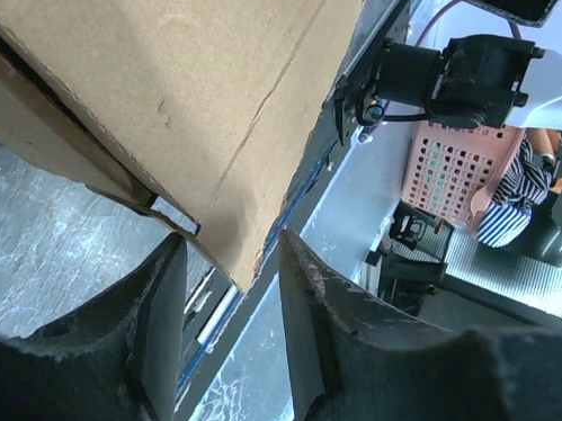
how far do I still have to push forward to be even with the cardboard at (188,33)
11 mm.
